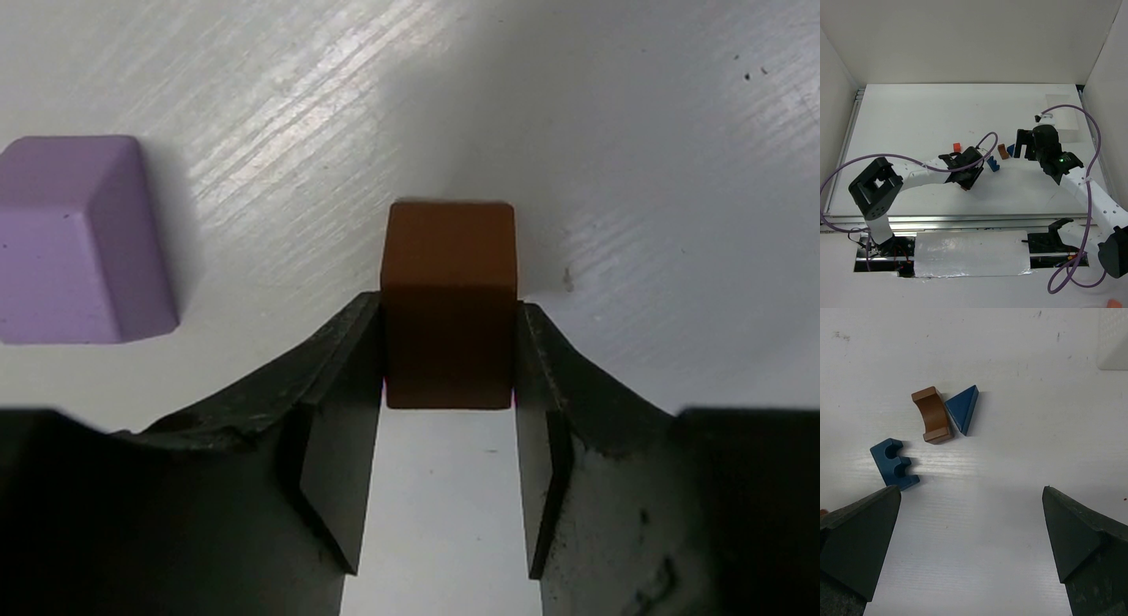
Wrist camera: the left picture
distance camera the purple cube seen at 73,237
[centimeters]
13.1

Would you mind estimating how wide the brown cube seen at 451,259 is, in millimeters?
29

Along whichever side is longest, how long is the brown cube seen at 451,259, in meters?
0.048

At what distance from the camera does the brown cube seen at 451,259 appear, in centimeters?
13.6

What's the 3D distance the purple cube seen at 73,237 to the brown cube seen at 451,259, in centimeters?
8.1

